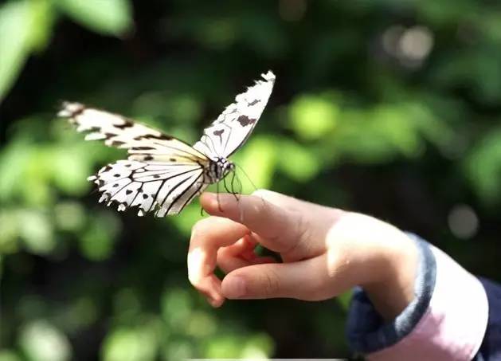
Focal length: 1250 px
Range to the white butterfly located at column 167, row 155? around 599 millimeters
